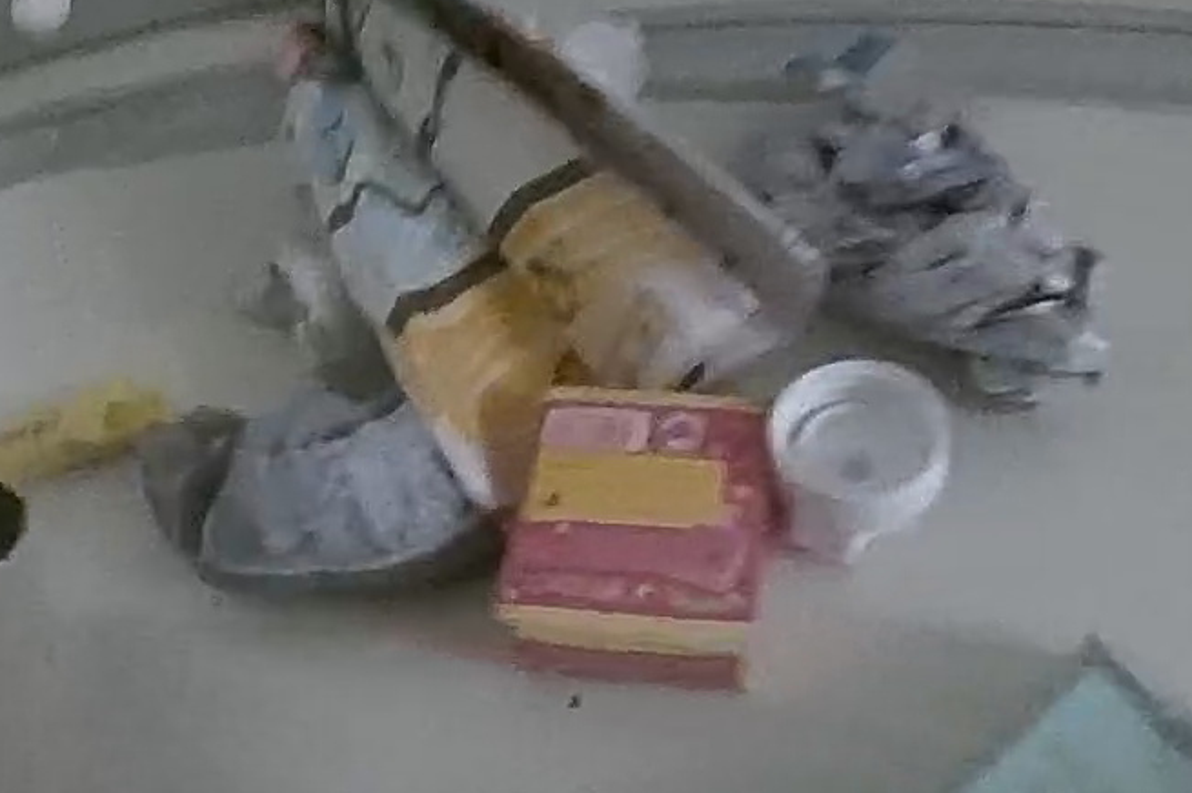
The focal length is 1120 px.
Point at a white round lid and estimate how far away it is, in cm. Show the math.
Location: (865, 441)
Edge pixels: (846, 359), (882, 539)
Apparent size = sqrt((882 - 846)**2 + (539 - 359)**2) = 184 px
True size ~ 3.3 cm
Distance from the camera = focal length * true size / apparent size = 1120 * 3.3 / 184 = 20.1 cm
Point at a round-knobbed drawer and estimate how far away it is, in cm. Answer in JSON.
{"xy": [37, 4], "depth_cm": 35.6}
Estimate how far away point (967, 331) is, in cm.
18.4
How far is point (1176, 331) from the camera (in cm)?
20.8
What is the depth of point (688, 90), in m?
0.283
